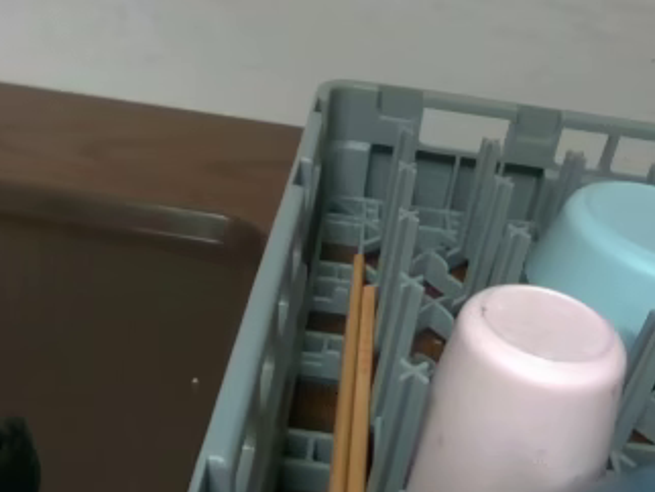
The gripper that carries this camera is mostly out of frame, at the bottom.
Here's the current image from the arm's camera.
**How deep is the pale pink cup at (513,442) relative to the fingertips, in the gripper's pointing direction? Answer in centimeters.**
Roughly 9.1cm.

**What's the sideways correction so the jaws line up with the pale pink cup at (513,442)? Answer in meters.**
Right 0.052m.

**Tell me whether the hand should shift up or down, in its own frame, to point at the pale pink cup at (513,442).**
Down.

